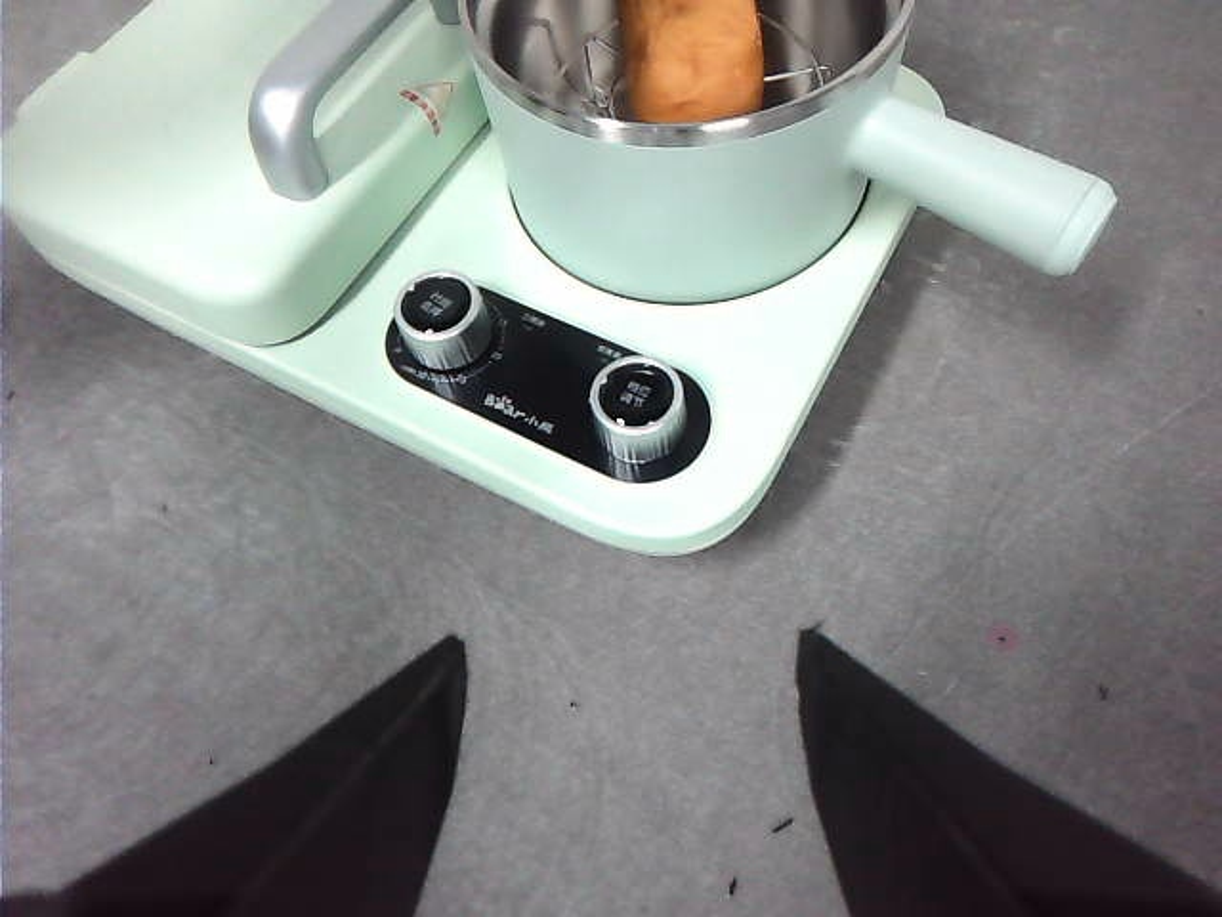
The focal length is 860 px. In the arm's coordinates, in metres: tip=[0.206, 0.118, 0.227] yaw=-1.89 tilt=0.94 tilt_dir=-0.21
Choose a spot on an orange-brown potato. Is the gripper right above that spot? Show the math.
Orange-brown potato: pixel (694, 52)
Going straight down, the gripper lands at: (705, 859)
Gap right in the image ~ 0.011 m
Gap up in the image ~ 0.230 m
Image right, in the arm's axes = (cos(yaw), sin(yaw)) = (cos(-1.89), sin(-1.89)) = (-0.314, -0.949)
Image up, in the arm's axes = (-sin(yaw), cos(yaw)) = (0.949, -0.314)
Move = gap right * image right + gap up * image up = 0.011 * (-0.314, -0.949) + 0.230 * (0.949, -0.314) = (0.215, -0.083) m
New position = tip + move = (0.206, 0.118) + (0.215, -0.083) = (0.421, 0.035) m
Distance to move = sqrt(0.215**2 + (-0.083)**2) = 0.230 m
Lined up (within 0.02 m)? 0.230 >= 0.02, so no
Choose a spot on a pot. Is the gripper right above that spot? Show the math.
Pot: pixel (707, 211)
Going straight down, the gripper lands at: (705, 859)
Gap right in the image ~ 0.013 m
Gap up in the image ~ 0.184 m
Image right, in the arm's axes = (cos(yaw), sin(yaw)) = (cos(-1.89), sin(-1.89)) = (-0.314, -0.949)
Image up, in the arm's axes = (-sin(yaw), cos(yaw)) = (0.949, -0.314)
Move = gap right * image right + gap up * image up = 0.013 * (-0.314, -0.949) + 0.184 * (0.949, -0.314) = (0.171, -0.070) m
New position = tip + move = (0.206, 0.118) + (0.171, -0.070) = (0.377, 0.048) m
Distance to move = sqrt(0.171**2 + (-0.070)**2) = 0.185 m
Lined up (within 0.02 m)? 0.185 >= 0.02, so no
